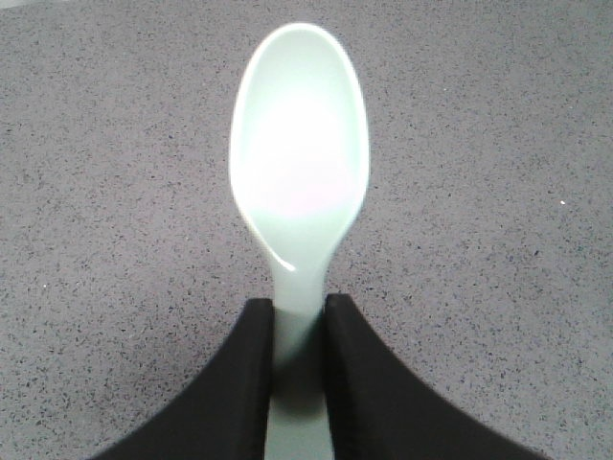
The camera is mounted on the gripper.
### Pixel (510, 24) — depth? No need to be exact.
0.57 meters

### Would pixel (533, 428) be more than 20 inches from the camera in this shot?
no

